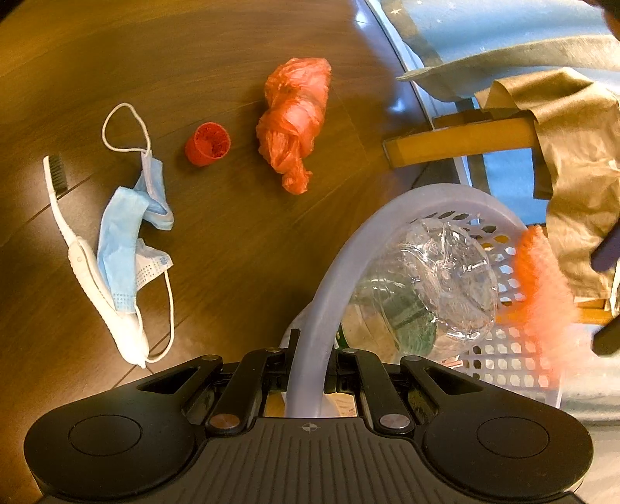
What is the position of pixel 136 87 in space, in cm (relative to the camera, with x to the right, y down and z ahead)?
(-15.1, -16.2, 18.7)

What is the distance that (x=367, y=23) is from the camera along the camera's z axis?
0.48 m

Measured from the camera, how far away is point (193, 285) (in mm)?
234

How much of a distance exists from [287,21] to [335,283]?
0.43 meters

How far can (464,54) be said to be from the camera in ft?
1.56

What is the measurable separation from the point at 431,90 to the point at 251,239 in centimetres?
54.8

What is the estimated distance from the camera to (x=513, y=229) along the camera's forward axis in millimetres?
165

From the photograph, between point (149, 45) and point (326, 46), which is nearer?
point (149, 45)

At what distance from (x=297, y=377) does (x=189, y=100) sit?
0.26m

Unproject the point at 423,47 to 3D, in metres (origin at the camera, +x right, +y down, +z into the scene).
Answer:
(0.282, -0.545, 0.513)

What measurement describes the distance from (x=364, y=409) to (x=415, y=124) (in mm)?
675

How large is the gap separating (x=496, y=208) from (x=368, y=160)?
30.9 centimetres

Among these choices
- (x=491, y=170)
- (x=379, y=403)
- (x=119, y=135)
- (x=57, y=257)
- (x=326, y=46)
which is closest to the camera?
(x=379, y=403)

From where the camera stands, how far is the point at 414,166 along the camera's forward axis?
1.800 ft

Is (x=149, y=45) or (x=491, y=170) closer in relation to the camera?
(x=149, y=45)

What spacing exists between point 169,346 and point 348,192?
29.3cm

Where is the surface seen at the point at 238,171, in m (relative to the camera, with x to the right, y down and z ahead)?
(-0.067, -0.096, 0.266)

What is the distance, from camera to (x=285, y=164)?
24.7 cm

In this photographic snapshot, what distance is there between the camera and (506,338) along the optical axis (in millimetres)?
191

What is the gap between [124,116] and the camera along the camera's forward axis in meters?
0.18

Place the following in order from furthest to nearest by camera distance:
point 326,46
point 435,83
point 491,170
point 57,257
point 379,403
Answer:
point 491,170, point 435,83, point 326,46, point 57,257, point 379,403

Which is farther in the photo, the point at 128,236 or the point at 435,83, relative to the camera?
the point at 435,83

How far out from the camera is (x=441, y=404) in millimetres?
60
